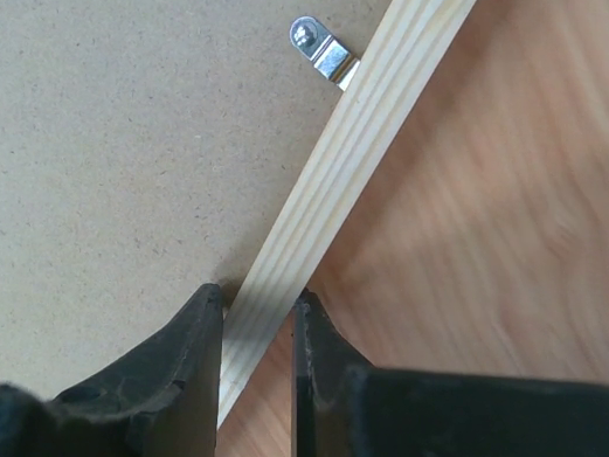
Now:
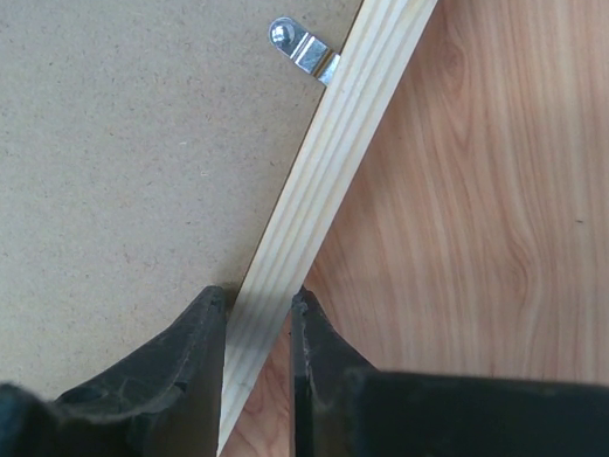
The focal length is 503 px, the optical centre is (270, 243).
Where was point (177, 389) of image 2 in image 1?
on the gripper
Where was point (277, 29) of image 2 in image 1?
moved
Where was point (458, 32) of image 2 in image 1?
out of view
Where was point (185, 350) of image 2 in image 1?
on the gripper
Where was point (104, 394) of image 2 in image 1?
on the gripper
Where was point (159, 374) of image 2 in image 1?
on the gripper
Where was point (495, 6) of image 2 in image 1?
out of view
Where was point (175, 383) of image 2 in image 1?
on the gripper
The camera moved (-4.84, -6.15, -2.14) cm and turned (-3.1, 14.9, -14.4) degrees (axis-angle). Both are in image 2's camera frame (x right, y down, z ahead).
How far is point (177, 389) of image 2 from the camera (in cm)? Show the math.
Match in image 1: it moves with the camera, so can't triangulate
Depth by eye: about 8.5 cm
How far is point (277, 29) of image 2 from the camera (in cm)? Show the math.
Match in image 1: it moved, so can't triangulate
Depth by eye: about 12.4 cm
